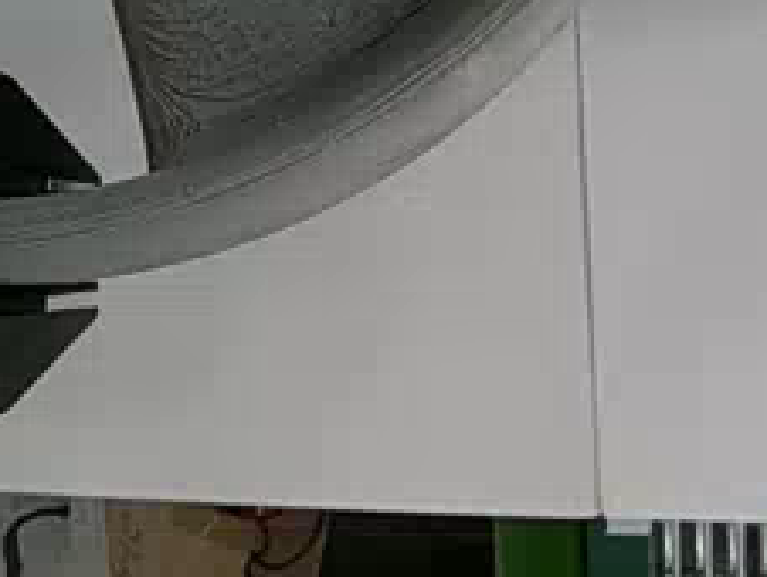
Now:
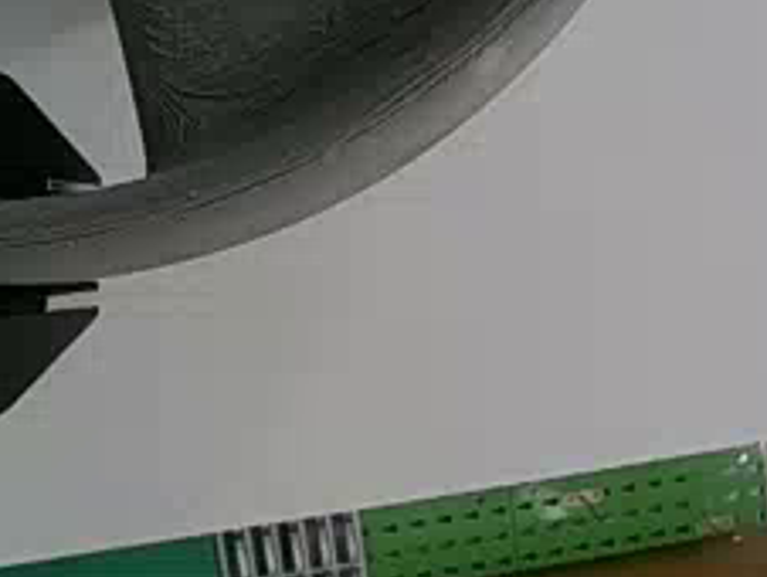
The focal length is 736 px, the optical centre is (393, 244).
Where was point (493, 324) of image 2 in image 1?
out of view
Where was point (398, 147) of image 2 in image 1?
moved
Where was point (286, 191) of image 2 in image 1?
moved
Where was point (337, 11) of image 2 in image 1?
moved
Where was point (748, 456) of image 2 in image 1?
out of view
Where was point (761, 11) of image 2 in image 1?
out of view
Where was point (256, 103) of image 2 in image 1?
moved
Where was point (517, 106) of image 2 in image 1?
out of view
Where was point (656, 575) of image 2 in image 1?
out of view
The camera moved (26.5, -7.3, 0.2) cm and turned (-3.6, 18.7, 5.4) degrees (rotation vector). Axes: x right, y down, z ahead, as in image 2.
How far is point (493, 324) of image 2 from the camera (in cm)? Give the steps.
Same point in image 1: out of view, so can't triangulate
Estimated depth ≈ 38.1 cm
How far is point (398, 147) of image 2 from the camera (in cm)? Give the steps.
Same point in image 1: it moved, so can't triangulate
Estimated depth ≈ 12.2 cm
